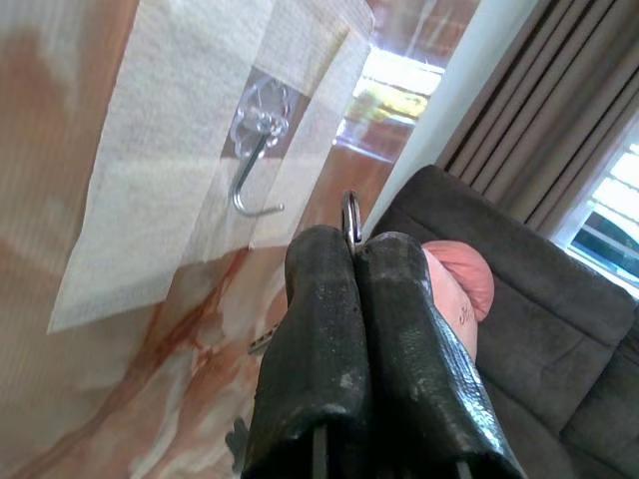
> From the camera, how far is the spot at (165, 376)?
Depth: 147 mm.
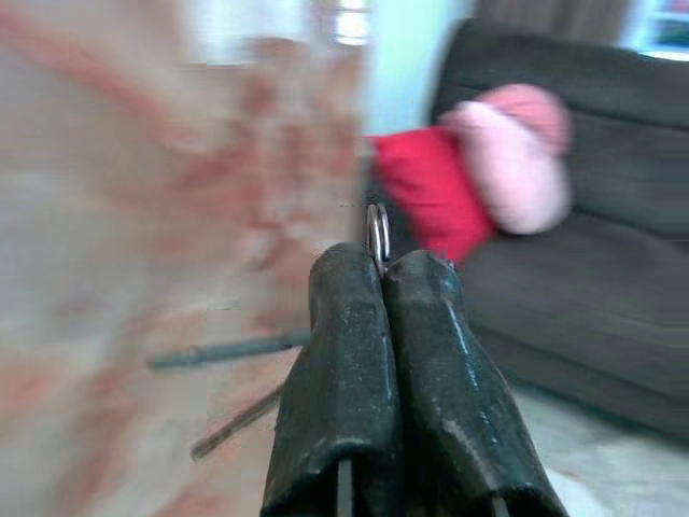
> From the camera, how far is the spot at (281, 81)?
Depth: 267 mm.
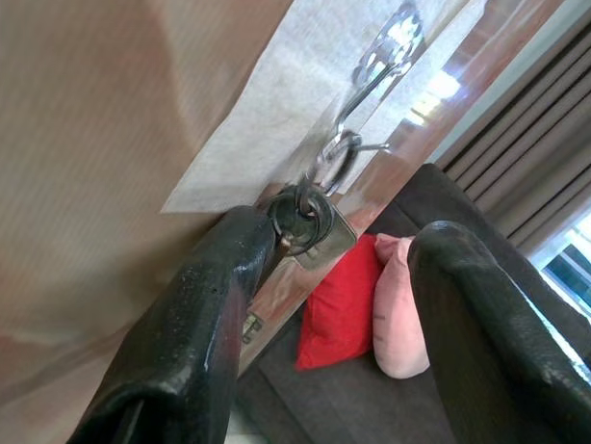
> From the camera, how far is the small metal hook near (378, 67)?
Depth: 102 mm.
